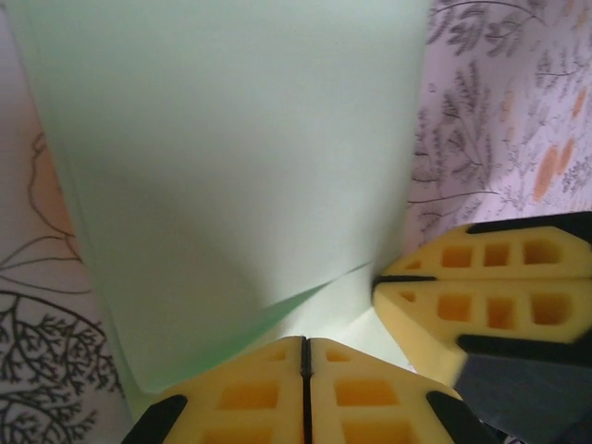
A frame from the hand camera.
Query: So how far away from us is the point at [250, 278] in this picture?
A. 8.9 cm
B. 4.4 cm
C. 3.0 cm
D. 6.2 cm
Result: A
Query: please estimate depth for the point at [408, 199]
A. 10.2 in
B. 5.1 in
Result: B
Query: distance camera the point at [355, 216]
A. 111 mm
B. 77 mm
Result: A
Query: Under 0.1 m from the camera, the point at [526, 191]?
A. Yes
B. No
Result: B
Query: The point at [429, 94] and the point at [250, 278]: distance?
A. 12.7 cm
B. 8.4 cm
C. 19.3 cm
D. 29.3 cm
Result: B
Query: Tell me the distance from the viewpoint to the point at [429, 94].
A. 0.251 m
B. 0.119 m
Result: B
